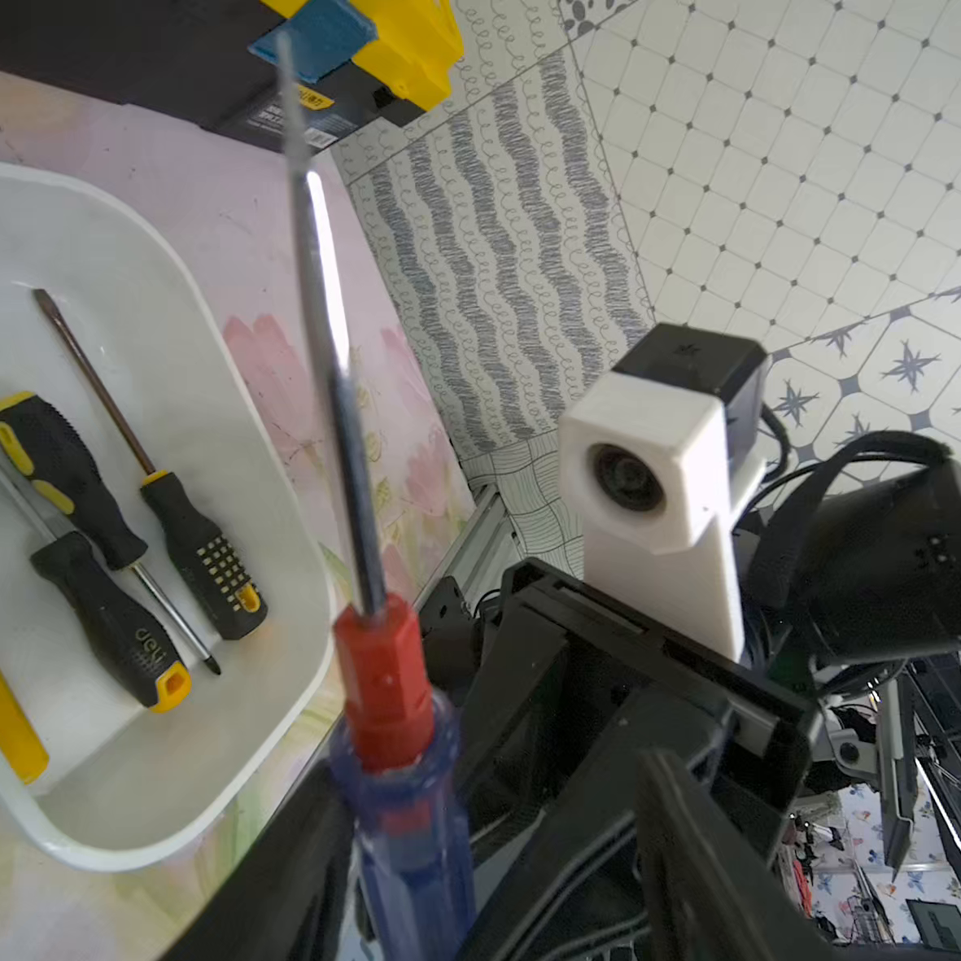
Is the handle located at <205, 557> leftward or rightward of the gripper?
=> left
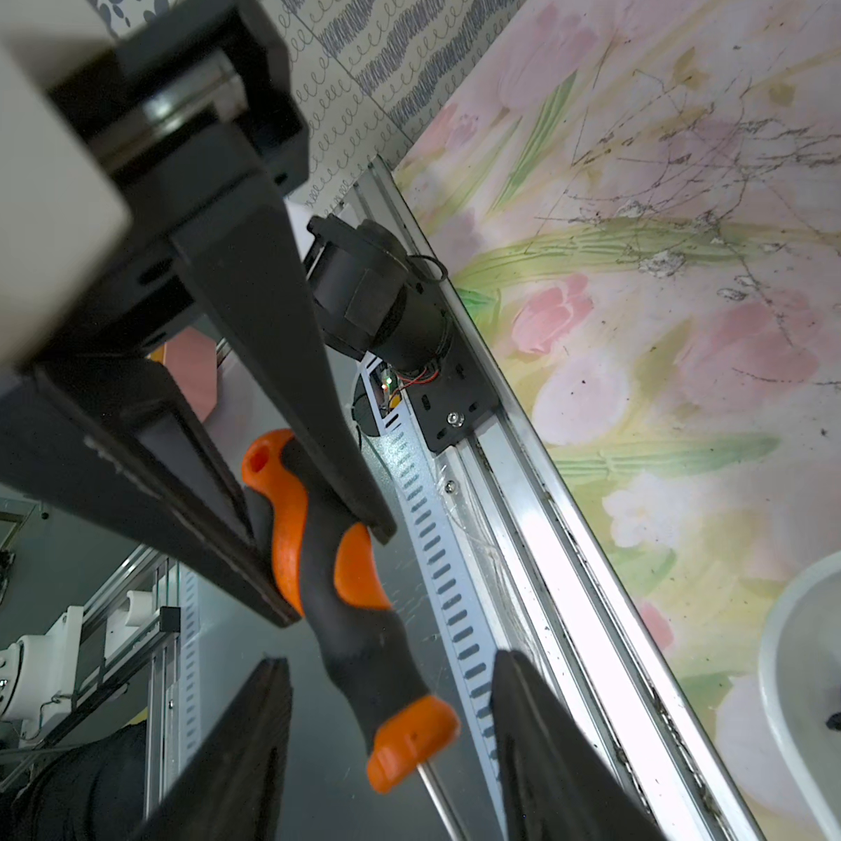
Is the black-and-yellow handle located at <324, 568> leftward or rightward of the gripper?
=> left
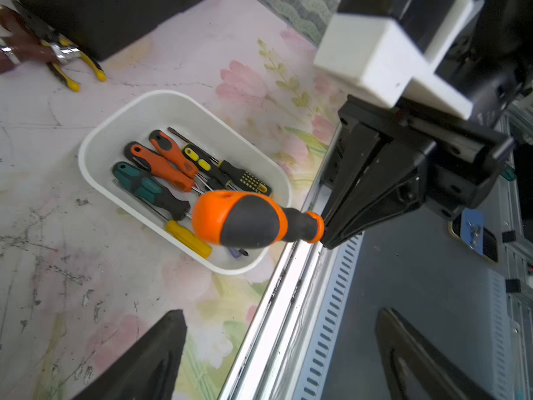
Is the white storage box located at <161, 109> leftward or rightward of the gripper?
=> left
